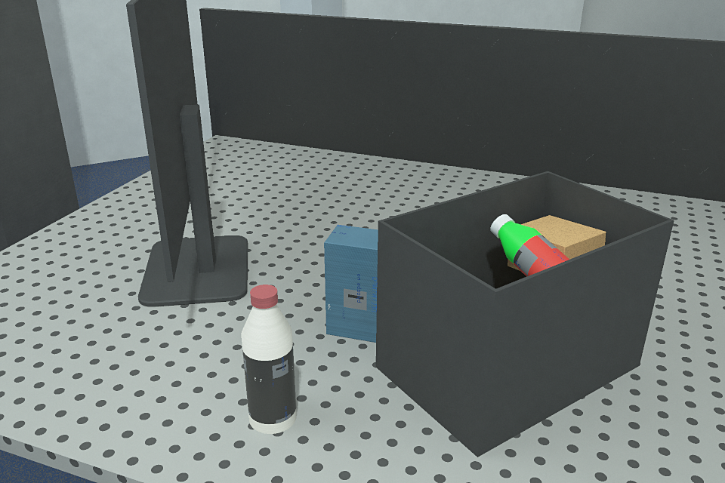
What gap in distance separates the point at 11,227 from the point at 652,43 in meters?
2.04

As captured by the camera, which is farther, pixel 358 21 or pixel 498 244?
pixel 358 21

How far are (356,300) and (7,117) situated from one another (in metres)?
1.78

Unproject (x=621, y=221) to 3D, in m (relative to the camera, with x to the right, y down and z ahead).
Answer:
(0.338, -0.026, 0.872)

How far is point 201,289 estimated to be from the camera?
106.9 centimetres

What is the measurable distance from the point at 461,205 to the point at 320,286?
321 millimetres

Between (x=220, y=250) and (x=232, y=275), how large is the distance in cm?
9.8

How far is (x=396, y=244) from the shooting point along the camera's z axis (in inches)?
31.08

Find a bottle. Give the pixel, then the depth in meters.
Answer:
(269, 364), 0.748 meters

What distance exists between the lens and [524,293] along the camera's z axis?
0.69 metres

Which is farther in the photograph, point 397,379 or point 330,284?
point 330,284

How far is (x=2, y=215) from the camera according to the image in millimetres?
2239

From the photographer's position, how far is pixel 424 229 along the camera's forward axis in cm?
85.4

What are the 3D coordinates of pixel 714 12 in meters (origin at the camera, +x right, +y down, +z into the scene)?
(1.942, -1.266, 3.695)

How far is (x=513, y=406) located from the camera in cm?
76.4

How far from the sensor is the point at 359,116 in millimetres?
1631

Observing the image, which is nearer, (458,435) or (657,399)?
(458,435)

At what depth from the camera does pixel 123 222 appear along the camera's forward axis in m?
1.31
